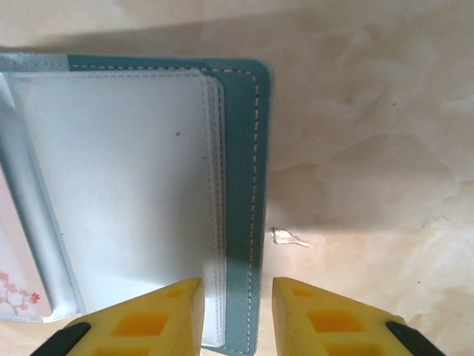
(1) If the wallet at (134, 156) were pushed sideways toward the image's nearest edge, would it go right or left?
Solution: left
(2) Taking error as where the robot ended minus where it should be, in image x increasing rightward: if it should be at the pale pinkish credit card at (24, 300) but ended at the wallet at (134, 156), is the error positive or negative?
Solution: positive
